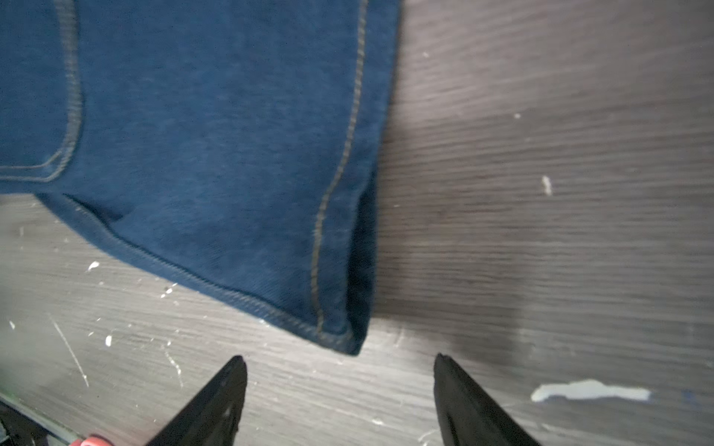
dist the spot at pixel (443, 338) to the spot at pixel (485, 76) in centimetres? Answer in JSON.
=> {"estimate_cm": 9.5}
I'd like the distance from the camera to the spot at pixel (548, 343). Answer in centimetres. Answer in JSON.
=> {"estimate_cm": 9.2}
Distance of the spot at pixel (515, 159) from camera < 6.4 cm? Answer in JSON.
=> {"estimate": false}
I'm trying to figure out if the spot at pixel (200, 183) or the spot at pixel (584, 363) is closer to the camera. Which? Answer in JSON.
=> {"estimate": "spot at pixel (584, 363)"}
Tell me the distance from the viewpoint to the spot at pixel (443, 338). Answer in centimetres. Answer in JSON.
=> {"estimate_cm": 10.6}
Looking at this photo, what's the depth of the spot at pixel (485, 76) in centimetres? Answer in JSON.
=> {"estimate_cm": 8.6}
